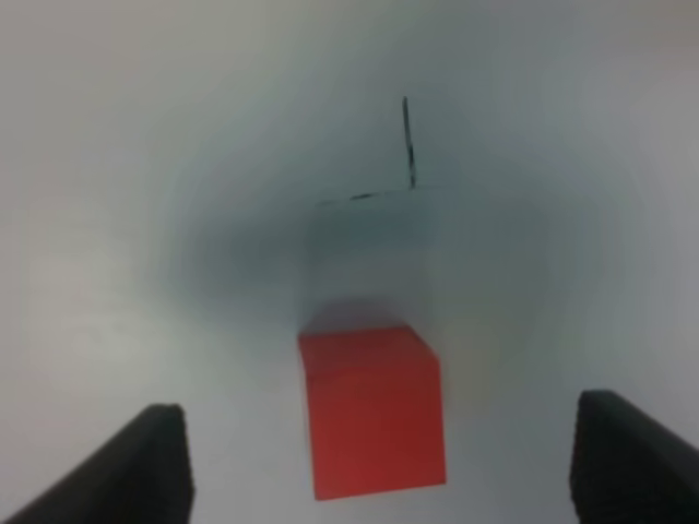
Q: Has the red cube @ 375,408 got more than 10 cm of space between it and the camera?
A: Yes.
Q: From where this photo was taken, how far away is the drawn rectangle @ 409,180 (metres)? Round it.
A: 0.23 m.
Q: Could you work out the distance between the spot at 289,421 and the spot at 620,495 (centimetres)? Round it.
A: 15 cm.
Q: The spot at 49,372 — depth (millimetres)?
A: 219 mm.
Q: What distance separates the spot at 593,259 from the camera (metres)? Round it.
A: 0.24 m.
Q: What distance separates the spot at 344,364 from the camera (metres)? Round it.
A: 0.20 m.
